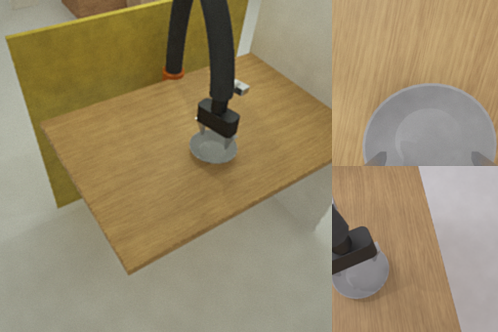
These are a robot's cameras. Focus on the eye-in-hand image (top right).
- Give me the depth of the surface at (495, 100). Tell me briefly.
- The depth is 18.4 centimeters.
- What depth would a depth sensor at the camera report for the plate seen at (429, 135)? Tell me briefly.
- Maybe 18.6 centimeters.
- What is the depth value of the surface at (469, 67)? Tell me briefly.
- Roughly 17.9 centimeters from the viewpoint.
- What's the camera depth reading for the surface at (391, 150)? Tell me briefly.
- Around 18.7 centimeters.
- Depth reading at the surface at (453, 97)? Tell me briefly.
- The surface at (453, 97) sits about 16.6 centimeters away.
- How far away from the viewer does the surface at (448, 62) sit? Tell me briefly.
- Somewhere near 17.9 centimeters.
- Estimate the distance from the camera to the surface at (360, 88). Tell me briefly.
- 18.5 centimeters or so.
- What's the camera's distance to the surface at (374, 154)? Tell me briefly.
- That's 17.5 centimeters.
